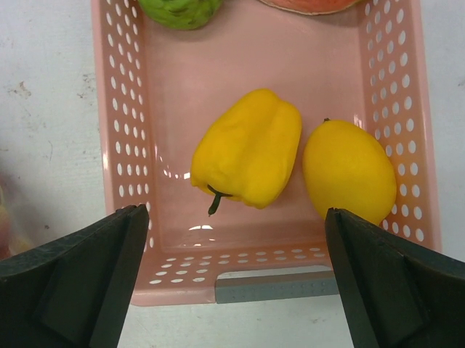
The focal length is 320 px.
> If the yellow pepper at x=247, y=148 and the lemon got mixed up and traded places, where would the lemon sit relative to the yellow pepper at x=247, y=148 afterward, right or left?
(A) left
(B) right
(A)
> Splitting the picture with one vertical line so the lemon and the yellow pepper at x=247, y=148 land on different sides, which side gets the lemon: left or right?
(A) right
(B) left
(A)
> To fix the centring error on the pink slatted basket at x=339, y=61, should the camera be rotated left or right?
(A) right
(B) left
(A)
